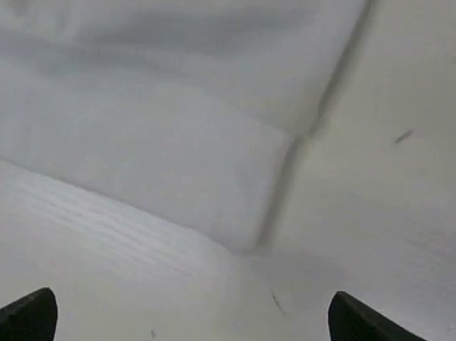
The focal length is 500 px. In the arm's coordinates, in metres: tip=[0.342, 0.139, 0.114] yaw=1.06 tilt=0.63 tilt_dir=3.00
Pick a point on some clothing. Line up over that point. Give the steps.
Clothing: pixel (110, 61)
Spot straight below the gripper: (252, 221)
Error right in the image ≈ -0.067 m
Error up in the image ≈ 0.073 m
Image right, in the arm's axes = (cos(yaw), sin(yaw)) = (cos(1.06), sin(1.06)) = (0.489, 0.872)
Image up, in the arm's axes = (-sin(yaw), cos(yaw)) = (-0.872, 0.489)
Move = error right × image right + error up × image up = -0.067 × (0.489, 0.872) + 0.073 × (-0.872, 0.489) = (-0.096, -0.023) m
New position = tip + move = (0.342, 0.139) + (-0.096, -0.023) = (0.246, 0.116) m
Length of the move = √((-0.096)² + (-0.023)²) = 0.099 m
Already lined up (within 0.02 m)? 0.099 ≥ 0.02, so no
